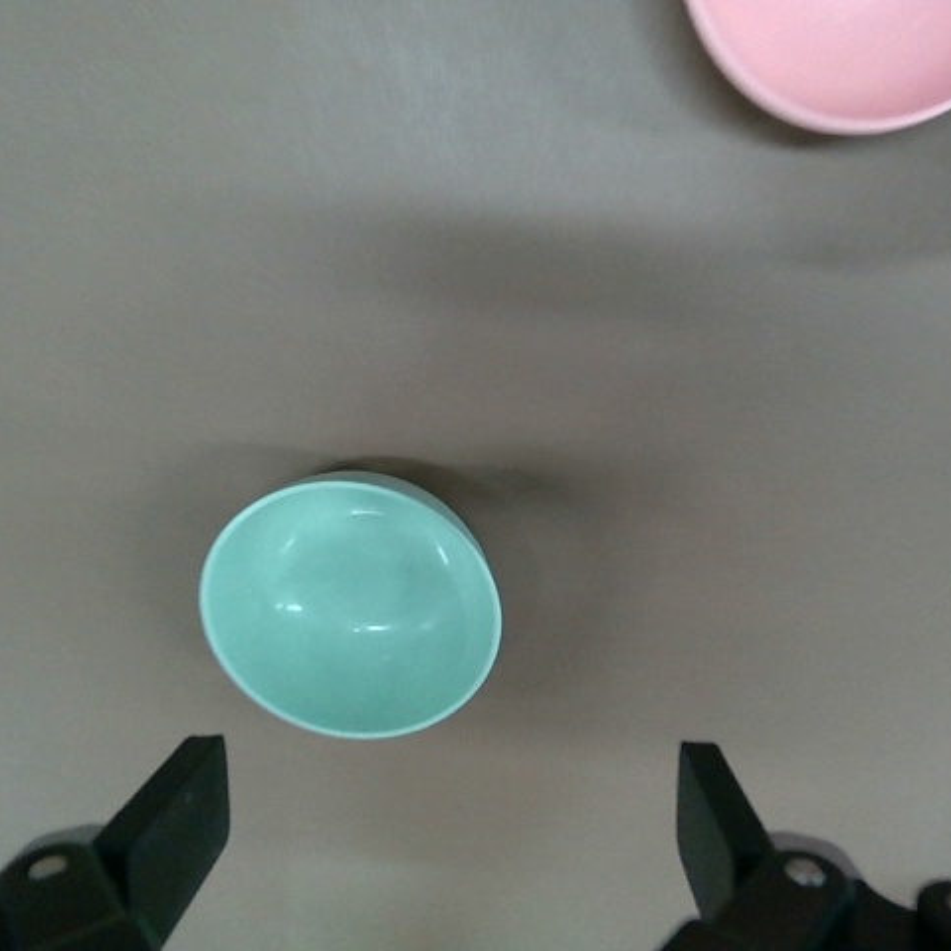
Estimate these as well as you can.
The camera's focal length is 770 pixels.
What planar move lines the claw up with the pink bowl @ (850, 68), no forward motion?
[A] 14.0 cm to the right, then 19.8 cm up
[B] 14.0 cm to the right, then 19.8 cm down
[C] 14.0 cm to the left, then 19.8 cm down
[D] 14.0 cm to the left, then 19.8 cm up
A

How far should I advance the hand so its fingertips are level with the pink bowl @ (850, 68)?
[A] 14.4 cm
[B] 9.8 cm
A

